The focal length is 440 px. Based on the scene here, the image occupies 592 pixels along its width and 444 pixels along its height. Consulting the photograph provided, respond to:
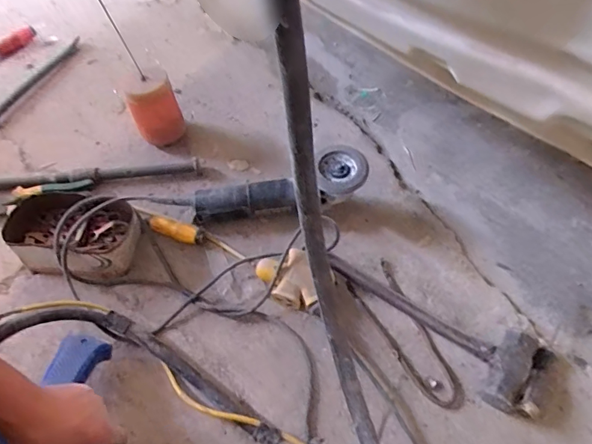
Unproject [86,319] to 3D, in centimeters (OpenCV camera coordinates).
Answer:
(-29.2, 13.6, 60.8)

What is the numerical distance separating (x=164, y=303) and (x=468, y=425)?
1.503ft

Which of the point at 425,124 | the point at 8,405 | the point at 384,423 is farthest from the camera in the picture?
the point at 425,124

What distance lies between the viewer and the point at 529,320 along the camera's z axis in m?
0.67

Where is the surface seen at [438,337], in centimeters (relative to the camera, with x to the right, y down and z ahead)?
(20.5, 16.7, 63.4)

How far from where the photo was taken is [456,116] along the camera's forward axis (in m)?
0.89

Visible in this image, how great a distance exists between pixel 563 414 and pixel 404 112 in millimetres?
602

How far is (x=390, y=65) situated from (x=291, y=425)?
2.516ft

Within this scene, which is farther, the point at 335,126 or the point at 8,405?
the point at 335,126

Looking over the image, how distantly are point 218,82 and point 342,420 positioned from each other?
735 millimetres

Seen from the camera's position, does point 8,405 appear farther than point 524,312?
No

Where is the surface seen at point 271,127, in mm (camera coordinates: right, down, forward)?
(-48, -186, 859)

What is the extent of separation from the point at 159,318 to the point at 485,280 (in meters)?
0.51

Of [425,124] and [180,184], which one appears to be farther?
[425,124]

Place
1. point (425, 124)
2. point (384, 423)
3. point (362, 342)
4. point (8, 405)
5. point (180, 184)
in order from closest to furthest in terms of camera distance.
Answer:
point (8, 405) → point (384, 423) → point (362, 342) → point (180, 184) → point (425, 124)

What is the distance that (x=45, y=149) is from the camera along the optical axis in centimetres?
84.9

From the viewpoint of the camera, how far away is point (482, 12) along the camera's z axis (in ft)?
0.87

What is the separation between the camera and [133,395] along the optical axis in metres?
0.59

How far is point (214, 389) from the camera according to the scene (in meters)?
0.58

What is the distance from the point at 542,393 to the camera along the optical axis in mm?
585

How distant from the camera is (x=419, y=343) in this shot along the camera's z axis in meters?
0.64

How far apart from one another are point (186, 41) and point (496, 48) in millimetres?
929

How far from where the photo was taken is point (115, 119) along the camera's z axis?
2.912ft
